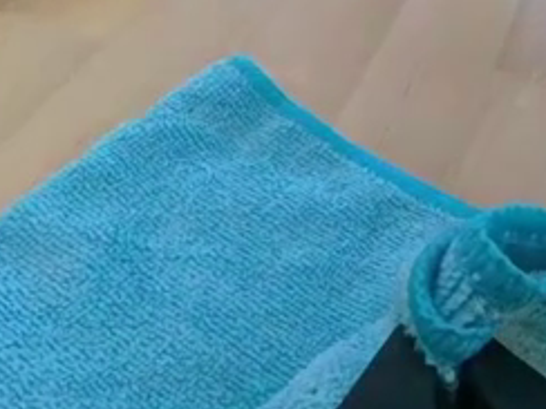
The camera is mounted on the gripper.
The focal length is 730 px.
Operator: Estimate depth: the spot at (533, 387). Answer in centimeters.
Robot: 7.8 cm.
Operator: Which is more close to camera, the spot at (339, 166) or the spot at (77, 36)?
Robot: The spot at (339, 166).
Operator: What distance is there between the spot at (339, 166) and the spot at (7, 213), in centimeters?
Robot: 10.1 cm.
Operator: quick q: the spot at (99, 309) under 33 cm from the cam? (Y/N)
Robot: Y.
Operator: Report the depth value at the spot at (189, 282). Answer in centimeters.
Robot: 20.5 cm.
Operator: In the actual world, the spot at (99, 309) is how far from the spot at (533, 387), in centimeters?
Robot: 14.1 cm.
